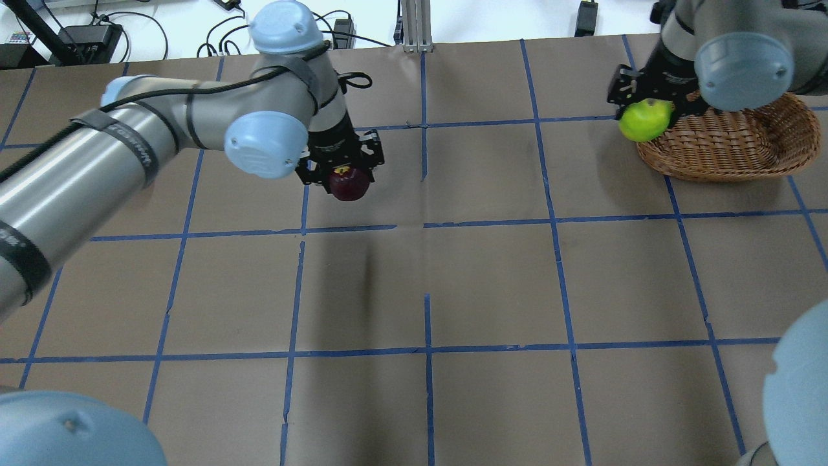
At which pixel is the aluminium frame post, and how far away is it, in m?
(416, 14), 0.974 m
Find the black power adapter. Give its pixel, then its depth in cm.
(587, 14), 116.9 cm
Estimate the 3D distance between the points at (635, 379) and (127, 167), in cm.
77.1
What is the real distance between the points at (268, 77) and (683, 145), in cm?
81.4
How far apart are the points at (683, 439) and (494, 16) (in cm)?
105.9
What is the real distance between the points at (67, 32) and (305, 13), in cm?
114.9
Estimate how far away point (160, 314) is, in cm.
83.9
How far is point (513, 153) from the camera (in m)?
0.94
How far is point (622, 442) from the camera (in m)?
0.71
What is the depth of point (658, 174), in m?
0.90
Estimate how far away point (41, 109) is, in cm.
106.2
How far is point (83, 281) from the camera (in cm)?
87.5
